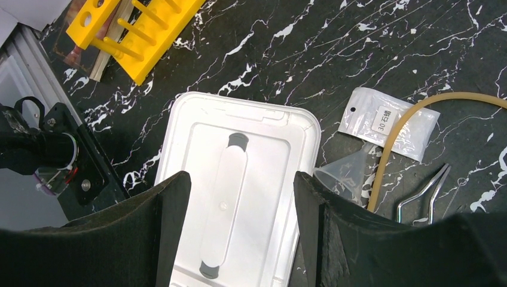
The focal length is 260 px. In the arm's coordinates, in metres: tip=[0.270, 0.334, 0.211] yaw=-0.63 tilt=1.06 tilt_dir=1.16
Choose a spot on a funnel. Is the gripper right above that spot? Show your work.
Funnel: pixel (340, 174)
Going straight down, the gripper lands at: (298, 180)
Gap right in the picture ≈ 0.050 m
Gap up in the picture ≈ 0.006 m
Picture right, in the arm's axes = (cos(yaw), sin(yaw)) = (cos(-0.63), sin(-0.63)) = (0.808, -0.589)
Picture up, in the arm's axes = (-sin(yaw), cos(yaw)) = (0.589, 0.808)
Move = gap right * picture right + gap up * picture up = 0.050 * (0.808, -0.589) + 0.006 * (0.589, 0.808) = (0.044, -0.025) m
Target = tip + move = (0.270, 0.334) + (0.044, -0.025) = (0.314, 0.309) m
Length of the move = sqrt(0.044^2 + (-0.025)^2) = 0.051 m
Lined up (within 0.02 m)? 0.051 >= 0.02, so no
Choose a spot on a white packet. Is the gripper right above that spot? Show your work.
White packet: pixel (375, 110)
Going straight down, the gripper lands at: (298, 180)
Gap right in the picture ≈ 0.093 m
Gap up in the picture ≈ 0.078 m
Picture right, in the arm's axes = (cos(yaw), sin(yaw)) = (cos(-0.63), sin(-0.63)) = (0.808, -0.589)
Picture up, in the arm's axes = (-sin(yaw), cos(yaw)) = (0.589, 0.808)
Move = gap right * picture right + gap up * picture up = 0.093 * (0.808, -0.589) + 0.078 * (0.589, 0.808) = (0.121, 0.008) m
Target = tip + move = (0.270, 0.334) + (0.121, 0.008) = (0.391, 0.342) m
Length of the move = sqrt(0.121^2 + 0.008^2) = 0.121 m
Lined up (within 0.02 m)? 0.121 >= 0.02, so no
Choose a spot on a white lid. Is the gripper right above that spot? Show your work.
White lid: pixel (241, 143)
Going straight down, the gripper lands at: (298, 180)
Gap right in the picture ≈ -0.075 m
Gap up in the picture ≈ 0.050 m
Picture right, in the arm's axes = (cos(yaw), sin(yaw)) = (cos(-0.63), sin(-0.63)) = (0.808, -0.589)
Picture up, in the arm's axes = (-sin(yaw), cos(yaw)) = (0.589, 0.808)
Move = gap right * picture right + gap up * picture up = -0.075 * (0.808, -0.589) + 0.050 * (0.589, 0.808) = (-0.031, 0.085) m
Target = tip + move = (0.270, 0.334) + (-0.031, 0.085) = (0.239, 0.419) m
Length of the move = sqrt((-0.031)^2 + 0.085^2) = 0.090 m
Lined up (within 0.02 m)? 0.090 >= 0.02, so no
